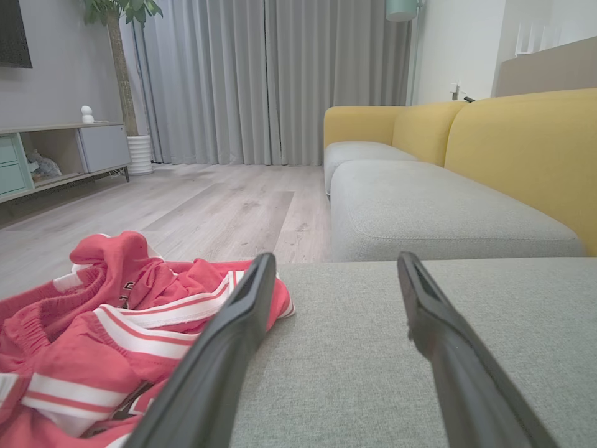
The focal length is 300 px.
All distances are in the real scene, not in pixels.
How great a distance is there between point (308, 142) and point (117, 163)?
76.70 inches

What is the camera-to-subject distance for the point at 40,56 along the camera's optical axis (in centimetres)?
234.6

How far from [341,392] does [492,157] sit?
1.20 meters

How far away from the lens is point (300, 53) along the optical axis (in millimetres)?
3400

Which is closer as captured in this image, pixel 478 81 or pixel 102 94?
pixel 478 81

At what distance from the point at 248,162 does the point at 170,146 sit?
902mm

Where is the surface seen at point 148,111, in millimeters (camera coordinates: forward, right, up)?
(3668, -1675, 1272)

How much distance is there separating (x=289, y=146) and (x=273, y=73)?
80.0 cm

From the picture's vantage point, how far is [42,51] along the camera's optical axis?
236.5 centimetres

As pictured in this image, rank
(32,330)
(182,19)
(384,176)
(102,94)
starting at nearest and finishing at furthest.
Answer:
1. (32,330)
2. (384,176)
3. (102,94)
4. (182,19)

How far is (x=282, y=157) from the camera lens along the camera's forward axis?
12.255ft

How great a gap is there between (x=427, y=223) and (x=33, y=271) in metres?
1.47

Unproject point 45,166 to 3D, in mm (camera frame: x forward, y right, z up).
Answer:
(2177, -1671, 380)

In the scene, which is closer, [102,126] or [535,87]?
[535,87]

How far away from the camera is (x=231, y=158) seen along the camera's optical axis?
148.78 inches

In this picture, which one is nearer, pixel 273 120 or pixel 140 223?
pixel 140 223

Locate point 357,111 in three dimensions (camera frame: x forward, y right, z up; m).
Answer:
(2.859, 0.562, 1.061)

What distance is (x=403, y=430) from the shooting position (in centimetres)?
18.7

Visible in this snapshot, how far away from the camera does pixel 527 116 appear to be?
92.6 cm

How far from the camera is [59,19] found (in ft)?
8.20

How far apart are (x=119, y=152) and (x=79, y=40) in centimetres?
99.6

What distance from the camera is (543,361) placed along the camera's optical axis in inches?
8.85

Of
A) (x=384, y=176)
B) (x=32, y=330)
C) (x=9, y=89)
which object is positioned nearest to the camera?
(x=32, y=330)
